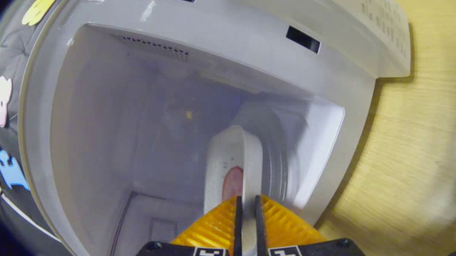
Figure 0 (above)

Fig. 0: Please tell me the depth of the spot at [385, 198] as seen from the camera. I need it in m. 0.093 m
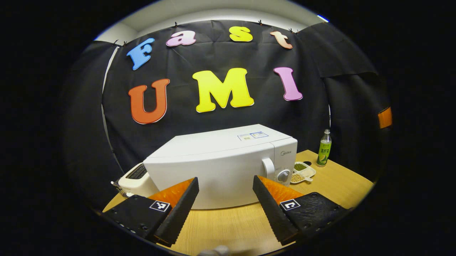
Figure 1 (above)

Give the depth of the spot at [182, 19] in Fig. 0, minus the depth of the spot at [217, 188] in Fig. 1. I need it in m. -0.160 m
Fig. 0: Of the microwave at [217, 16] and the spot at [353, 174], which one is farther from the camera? the spot at [353, 174]
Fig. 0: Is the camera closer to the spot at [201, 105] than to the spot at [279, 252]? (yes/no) no
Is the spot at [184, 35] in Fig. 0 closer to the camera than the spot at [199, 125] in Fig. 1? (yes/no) yes
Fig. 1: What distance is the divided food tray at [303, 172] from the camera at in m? 0.377 m
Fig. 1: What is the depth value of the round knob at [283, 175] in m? 0.257 m
